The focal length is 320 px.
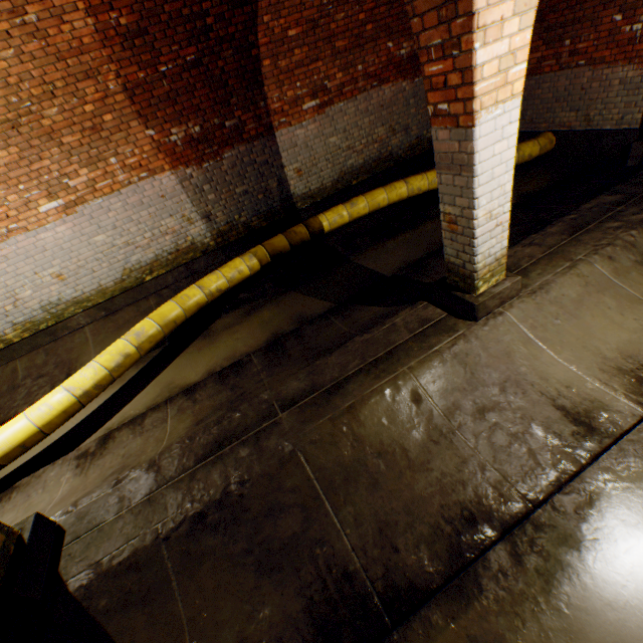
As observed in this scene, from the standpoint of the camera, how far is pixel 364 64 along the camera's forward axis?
6.47m

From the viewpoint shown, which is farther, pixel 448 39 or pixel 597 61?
pixel 597 61

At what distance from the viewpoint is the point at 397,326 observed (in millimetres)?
3658

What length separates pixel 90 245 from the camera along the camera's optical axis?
19.2ft

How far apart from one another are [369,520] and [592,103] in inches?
325

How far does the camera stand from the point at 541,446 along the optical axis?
2.57 metres

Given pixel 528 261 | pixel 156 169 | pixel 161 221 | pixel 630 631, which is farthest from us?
pixel 161 221

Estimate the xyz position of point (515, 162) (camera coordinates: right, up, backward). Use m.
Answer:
(4.12, 3.38, -6.82)

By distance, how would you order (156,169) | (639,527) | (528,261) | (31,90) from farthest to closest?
(156,169) → (31,90) → (528,261) → (639,527)

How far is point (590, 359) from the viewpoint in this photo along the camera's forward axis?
9.84 feet

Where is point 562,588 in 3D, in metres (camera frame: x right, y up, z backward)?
(1.52, -1.69, -2.03)

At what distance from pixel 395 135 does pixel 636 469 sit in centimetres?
748

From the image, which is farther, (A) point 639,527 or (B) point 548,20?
(B) point 548,20

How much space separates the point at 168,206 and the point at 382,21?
5.43 m

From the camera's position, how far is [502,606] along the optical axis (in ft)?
6.71

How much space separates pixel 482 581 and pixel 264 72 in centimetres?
745

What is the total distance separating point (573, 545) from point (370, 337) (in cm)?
230

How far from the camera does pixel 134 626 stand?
2.30m

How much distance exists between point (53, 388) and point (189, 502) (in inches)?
174

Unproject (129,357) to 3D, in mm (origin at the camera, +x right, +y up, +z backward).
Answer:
(-2833, -525, -4734)

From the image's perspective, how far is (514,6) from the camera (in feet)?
6.75

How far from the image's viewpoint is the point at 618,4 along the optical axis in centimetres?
521

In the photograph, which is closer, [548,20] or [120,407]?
[120,407]
